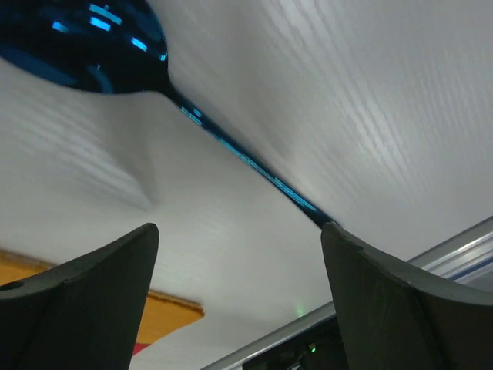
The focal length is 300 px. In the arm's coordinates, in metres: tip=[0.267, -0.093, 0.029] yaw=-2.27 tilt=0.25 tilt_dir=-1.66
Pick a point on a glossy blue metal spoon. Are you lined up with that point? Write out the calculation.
Glossy blue metal spoon: pixel (96, 46)
Where the gripper would land: (232, 202)
Gap right in the picture: about -0.044 m
Gap up in the picture: about 0.083 m
Picture right, in the arm's axes = (cos(yaw), sin(yaw)) = (cos(-2.27), sin(-2.27)) = (-0.644, -0.765)
Picture up, in the arm's axes = (-sin(yaw), cos(yaw)) = (0.765, -0.644)
Move = gap right * picture right + gap up * picture up = -0.044 * (-0.644, -0.765) + 0.083 * (0.765, -0.644) = (0.092, -0.020) m
New position = tip + move = (0.267, -0.093) + (0.092, -0.020) = (0.359, -0.113) m
Distance to move = sqrt(0.092^2 + (-0.020)^2) = 0.094 m
Lined up (within 0.02 m)? 0.094 >= 0.02, so no
